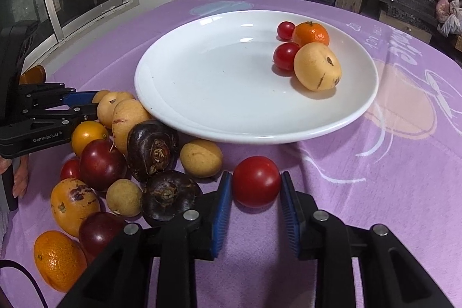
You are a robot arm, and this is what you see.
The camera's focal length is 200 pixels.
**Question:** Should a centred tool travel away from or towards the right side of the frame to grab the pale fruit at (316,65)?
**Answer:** towards

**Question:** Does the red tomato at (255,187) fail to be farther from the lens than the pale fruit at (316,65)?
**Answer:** yes

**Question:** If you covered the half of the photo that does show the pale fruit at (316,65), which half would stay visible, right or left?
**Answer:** left

